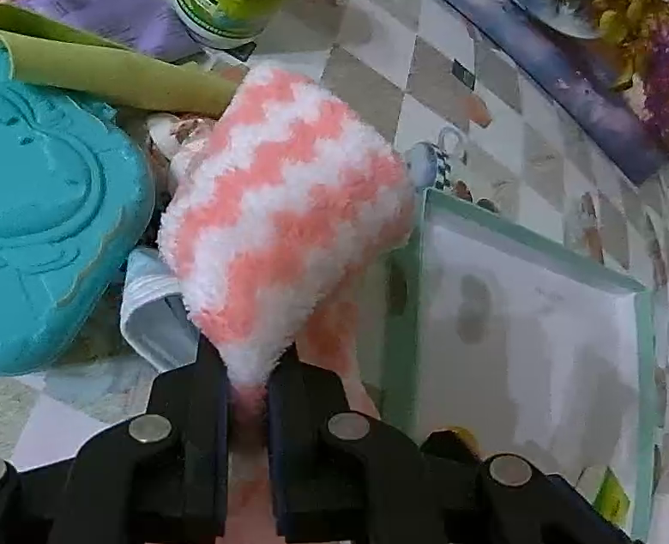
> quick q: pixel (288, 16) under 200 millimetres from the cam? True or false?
False.
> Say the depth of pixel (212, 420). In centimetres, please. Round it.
8 centimetres, roughly.
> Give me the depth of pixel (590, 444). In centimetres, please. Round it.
Looks like 37 centimetres.
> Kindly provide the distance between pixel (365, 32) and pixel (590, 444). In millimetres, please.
It comes to 361 millimetres.
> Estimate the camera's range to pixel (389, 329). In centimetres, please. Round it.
The camera is 28 centimetres from pixel (389, 329).
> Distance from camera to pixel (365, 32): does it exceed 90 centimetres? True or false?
False.
